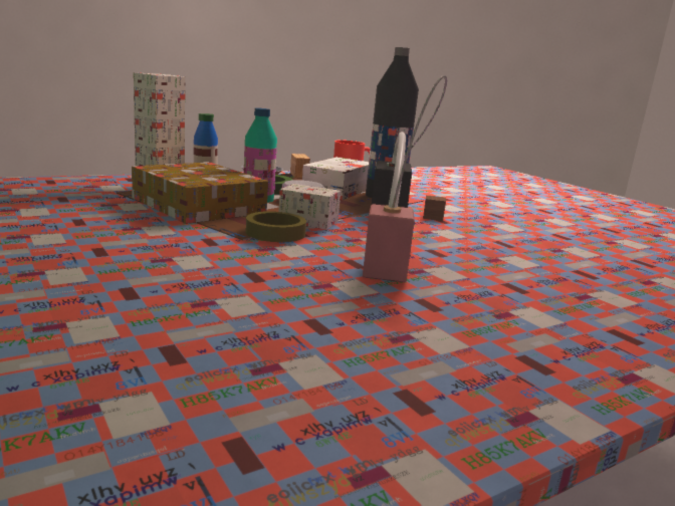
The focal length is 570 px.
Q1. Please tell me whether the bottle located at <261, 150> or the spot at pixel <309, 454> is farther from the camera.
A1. the bottle located at <261, 150>

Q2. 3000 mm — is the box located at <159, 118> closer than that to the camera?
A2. yes

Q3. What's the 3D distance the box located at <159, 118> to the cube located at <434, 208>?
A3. roughly 544 mm

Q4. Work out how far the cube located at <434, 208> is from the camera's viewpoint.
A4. roughly 1090 mm

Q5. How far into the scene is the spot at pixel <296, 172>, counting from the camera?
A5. roughly 1372 mm

